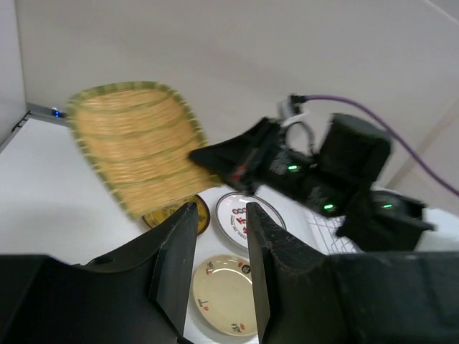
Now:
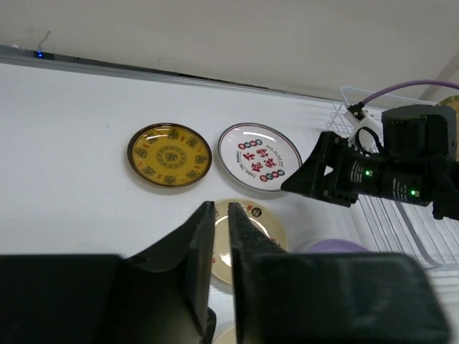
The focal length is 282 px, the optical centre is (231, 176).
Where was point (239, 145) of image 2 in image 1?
[233, 210]
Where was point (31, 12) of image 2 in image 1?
[77, 85]
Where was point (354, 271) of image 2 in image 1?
on the gripper
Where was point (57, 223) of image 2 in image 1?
[70, 259]
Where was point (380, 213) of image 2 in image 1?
hidden
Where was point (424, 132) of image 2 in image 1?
moved
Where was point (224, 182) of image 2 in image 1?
[219, 240]
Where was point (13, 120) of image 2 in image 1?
[43, 166]
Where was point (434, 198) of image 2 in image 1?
moved
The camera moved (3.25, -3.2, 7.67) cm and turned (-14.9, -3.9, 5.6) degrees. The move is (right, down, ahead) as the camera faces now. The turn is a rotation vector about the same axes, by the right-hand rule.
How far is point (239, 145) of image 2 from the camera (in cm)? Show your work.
In image 1: (233, 210)
Lens distortion: small
Without the rotation = (233, 210) rotated by (14.9, 3.9, -5.6) degrees = (252, 135)
Parallax in x = 252 − 239 = 13 px
Pixels from centre = 252 − 231 = 21 px
Depth = (focal length × move right − pixels from centre × move ahead) / parallax = (282 × 3.25 − 21 × 7.67) / 13 = (916.5 − 161.07) / 13 = 755.43 / 13 = 58.1 cm
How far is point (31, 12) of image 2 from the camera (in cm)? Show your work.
In image 1: (77, 85)
Lens distortion: small
Without the rotation = (77, 85) rotated by (14.9, 3.9, -5.6) degrees = (72, 17)
Parallax in x = 72 − 31 = 41 px
Pixels from centre = 72 − 231 = -159 px
Depth = (focal length × move right − pixels from centre × move ahead) / parallax = (282 × 3.25 − (-159) × 7.67) / 41 = (916.5 − (-1219.53)) / 41 = 2136.03 / 41 = 52.1 cm
